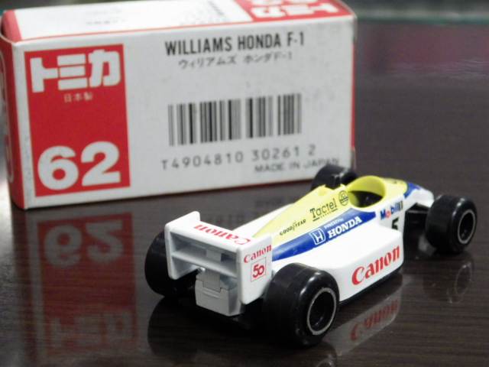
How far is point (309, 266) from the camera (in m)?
0.232
